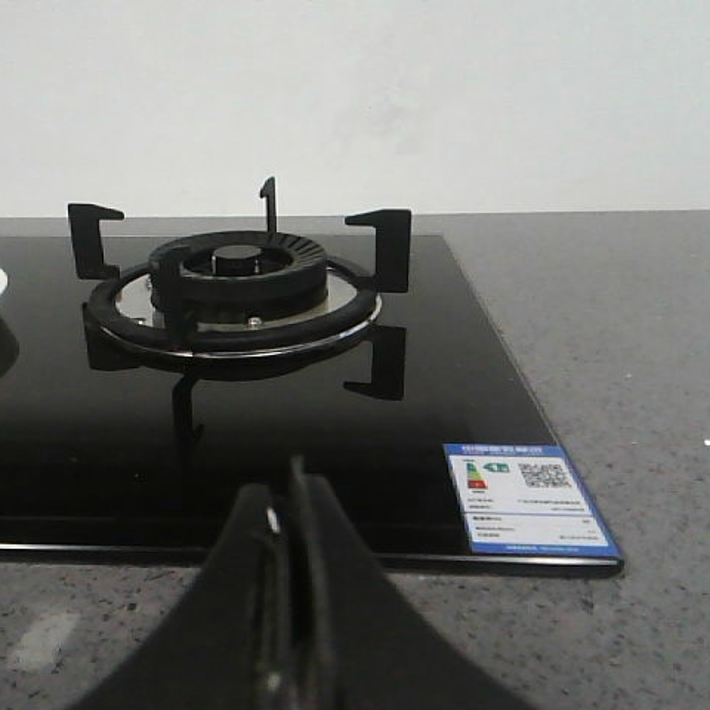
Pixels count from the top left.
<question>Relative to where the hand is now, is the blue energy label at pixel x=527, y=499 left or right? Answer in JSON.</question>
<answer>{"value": "right"}</answer>
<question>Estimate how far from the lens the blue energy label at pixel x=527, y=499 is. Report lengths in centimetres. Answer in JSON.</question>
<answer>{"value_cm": 25.9}</answer>
